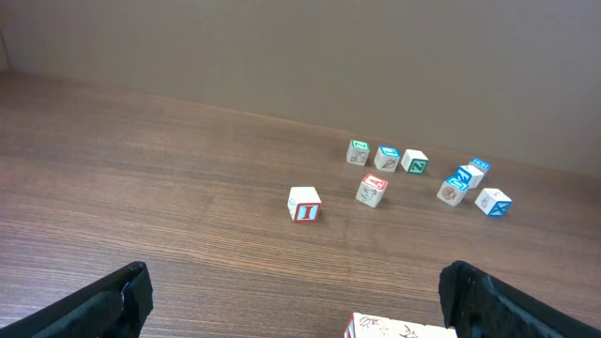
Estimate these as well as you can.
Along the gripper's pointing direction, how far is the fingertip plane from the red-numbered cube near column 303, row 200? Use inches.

9.0 inches forward.

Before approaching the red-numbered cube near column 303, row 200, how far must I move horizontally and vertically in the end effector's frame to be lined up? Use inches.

0.1 inches right and 4.5 inches down.

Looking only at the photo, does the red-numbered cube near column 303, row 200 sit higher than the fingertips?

Yes.

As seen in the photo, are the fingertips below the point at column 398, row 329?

No.

